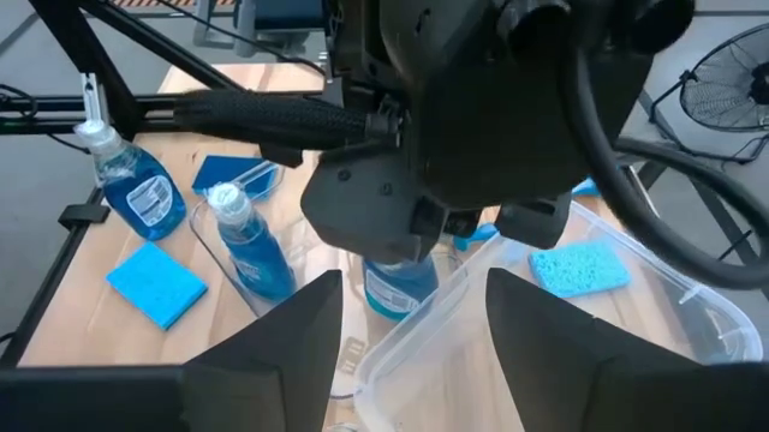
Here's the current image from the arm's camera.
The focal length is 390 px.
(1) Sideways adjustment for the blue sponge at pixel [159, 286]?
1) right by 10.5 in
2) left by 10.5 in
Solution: 2
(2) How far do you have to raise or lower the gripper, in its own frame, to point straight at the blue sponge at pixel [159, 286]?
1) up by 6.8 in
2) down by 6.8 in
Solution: 2
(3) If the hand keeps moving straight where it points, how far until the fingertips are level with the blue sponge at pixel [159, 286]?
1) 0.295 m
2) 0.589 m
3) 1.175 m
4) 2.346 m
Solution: 1
